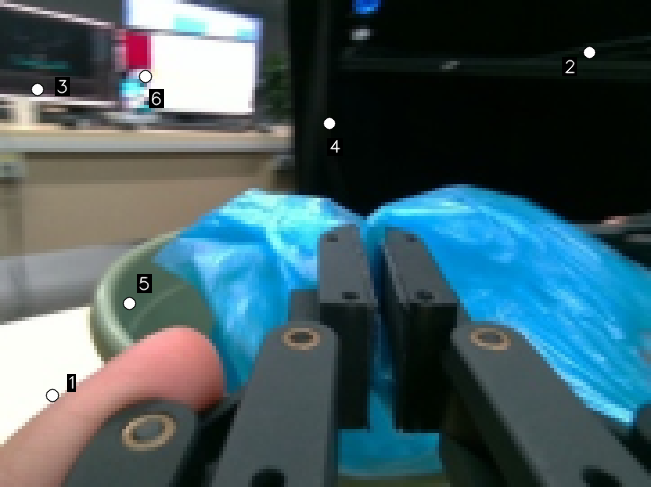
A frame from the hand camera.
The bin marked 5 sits 0.22m from the camera.
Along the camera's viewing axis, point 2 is 1.11m out.
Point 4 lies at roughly 1.75m from the camera.
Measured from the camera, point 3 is 1.78m away.
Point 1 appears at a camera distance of 0.42m.
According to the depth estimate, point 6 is 2.05m from the camera.
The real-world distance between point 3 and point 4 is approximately 1.14m.
